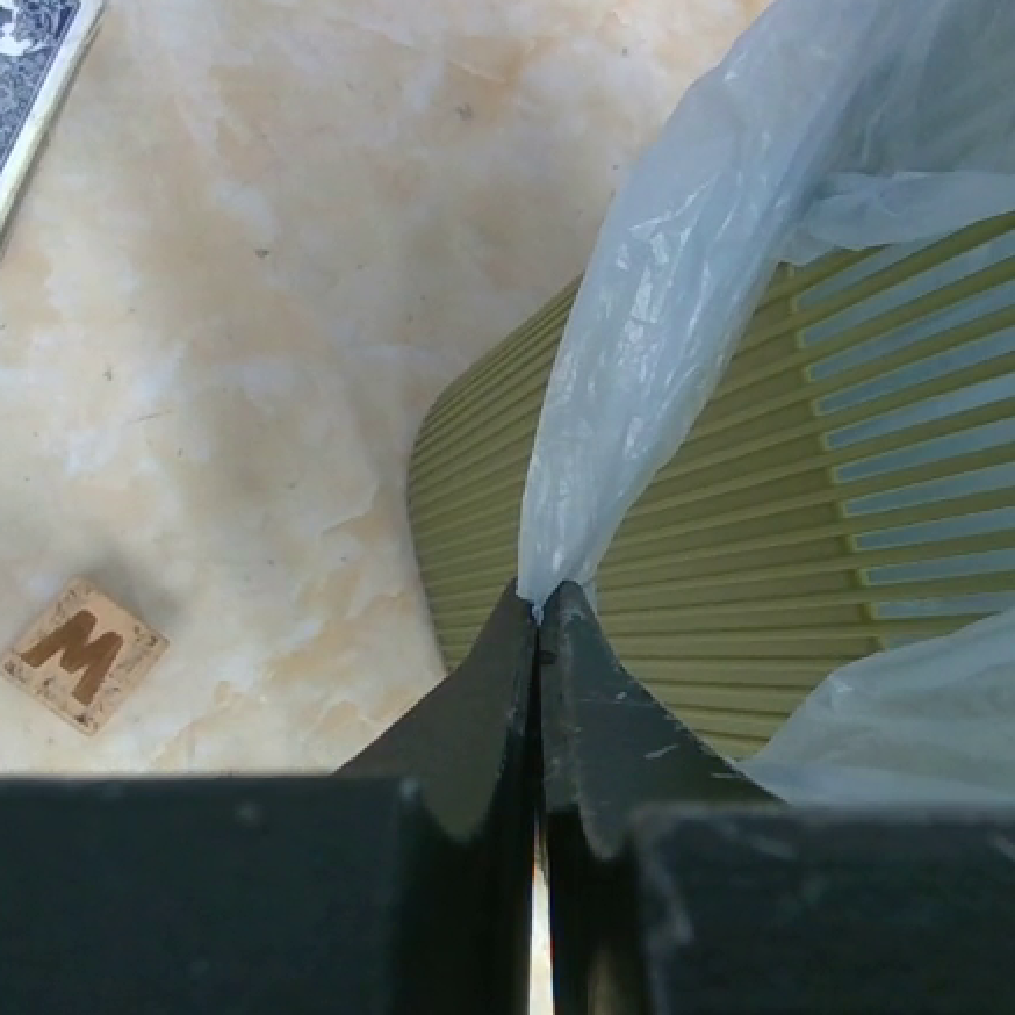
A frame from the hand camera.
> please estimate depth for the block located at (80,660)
about 25.0 cm
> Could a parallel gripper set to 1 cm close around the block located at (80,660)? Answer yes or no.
no
